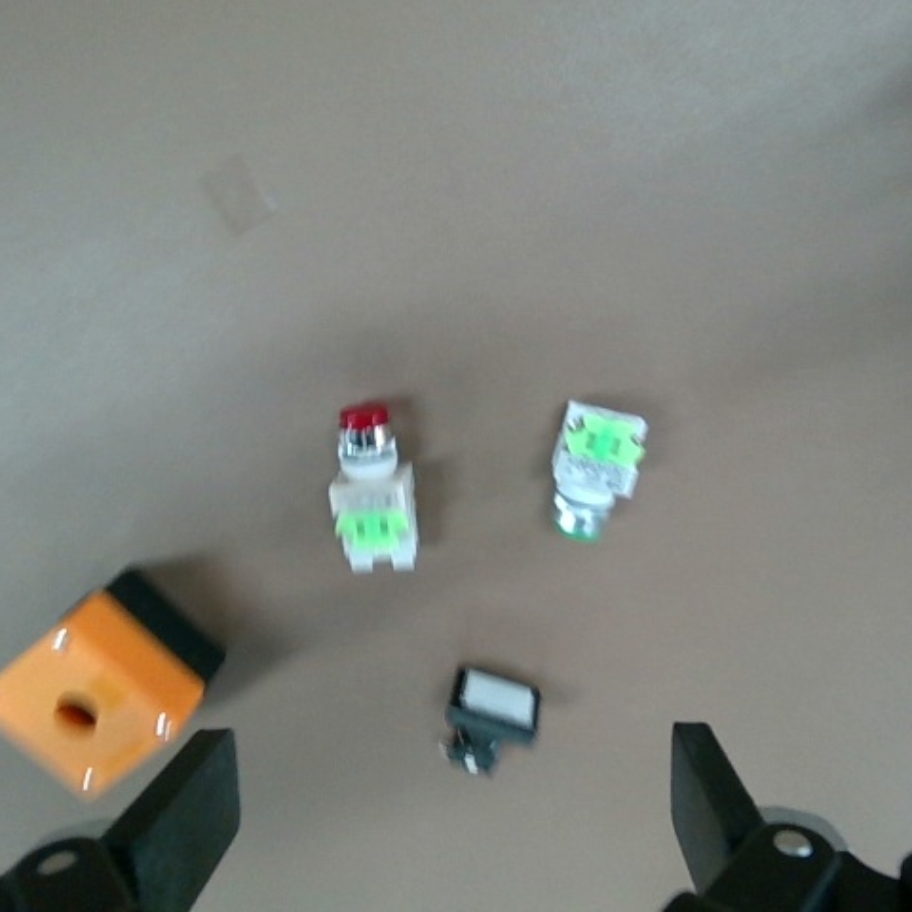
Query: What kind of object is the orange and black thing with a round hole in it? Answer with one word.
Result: Box
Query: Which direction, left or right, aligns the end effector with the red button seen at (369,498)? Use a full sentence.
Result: To reach the red button seen at (369,498), the hand has to go left.
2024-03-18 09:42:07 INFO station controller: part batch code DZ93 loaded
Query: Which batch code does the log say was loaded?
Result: DZ93
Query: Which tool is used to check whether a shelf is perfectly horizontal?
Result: A spirit level
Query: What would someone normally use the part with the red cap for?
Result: It is a push-button switch, pressed to control an electrical circuit, such as stopping a machine.
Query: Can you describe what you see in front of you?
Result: Several small parts lie spread out on a plain greyish-brown surface, including two white and green push-button switches and a small black part with a pale rectangular face. An orange and black box with a round hole sits at the left. The dark fingers of my gripper show at the two bottom corners.
